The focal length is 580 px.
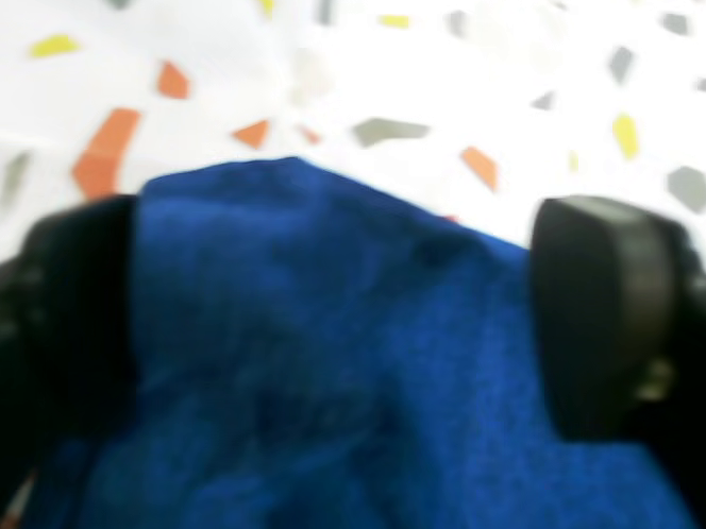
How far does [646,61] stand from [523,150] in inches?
1.78

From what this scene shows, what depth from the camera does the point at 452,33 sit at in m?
0.134

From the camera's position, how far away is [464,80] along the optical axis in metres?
0.133

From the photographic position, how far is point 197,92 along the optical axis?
11.7cm

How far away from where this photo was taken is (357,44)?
0.127m

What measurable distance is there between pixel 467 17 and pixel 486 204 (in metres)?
0.044

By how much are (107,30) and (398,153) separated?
63 millimetres

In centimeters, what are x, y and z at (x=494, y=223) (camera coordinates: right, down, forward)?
(3.2, -0.9, 13.1)

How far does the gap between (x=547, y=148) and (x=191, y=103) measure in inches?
3.21

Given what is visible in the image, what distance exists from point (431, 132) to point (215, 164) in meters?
0.048

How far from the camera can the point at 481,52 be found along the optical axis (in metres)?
0.135

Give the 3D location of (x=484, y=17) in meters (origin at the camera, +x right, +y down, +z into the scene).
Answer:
(0.031, -0.058, 0.136)

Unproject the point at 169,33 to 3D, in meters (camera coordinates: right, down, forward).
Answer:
(-0.037, -0.047, 0.116)

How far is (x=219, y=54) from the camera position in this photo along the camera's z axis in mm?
119

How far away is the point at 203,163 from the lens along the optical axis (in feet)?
0.377

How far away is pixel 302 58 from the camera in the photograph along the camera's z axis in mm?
123

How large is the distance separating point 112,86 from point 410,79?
0.063 metres

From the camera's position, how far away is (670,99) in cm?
14.9
